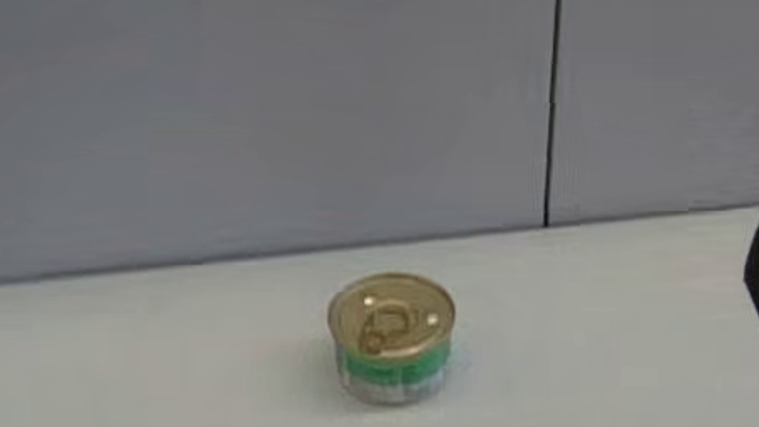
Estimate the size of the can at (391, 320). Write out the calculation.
Physical size ~ 7.0 cm
Edge pixels: (391, 274), (391, 404)
Size in pixels = 404 - 274 = 130 px
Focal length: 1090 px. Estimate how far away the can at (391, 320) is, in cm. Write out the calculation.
Distance = focal length * physical size / size in pixels = 1090 * 7.0 / 130 = 58.7 cm
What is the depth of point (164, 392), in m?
0.59
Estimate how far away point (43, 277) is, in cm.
68.1
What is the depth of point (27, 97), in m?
0.60
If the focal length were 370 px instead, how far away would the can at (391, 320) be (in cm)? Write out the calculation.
Distance = focal length * physical size / size in pixels = 370 * 7.0 / 130 = 19.9 cm
